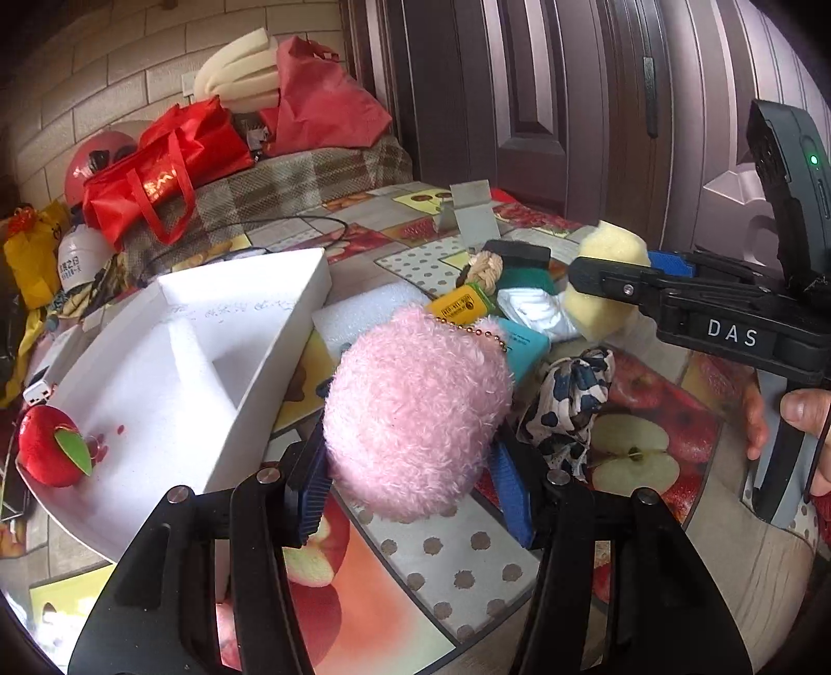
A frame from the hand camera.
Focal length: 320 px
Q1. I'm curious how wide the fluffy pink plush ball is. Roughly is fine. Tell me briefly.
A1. About 5cm across.

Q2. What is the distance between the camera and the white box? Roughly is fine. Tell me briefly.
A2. Looks like 21cm.

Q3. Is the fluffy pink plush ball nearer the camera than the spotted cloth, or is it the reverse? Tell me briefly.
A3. The fluffy pink plush ball is closest.

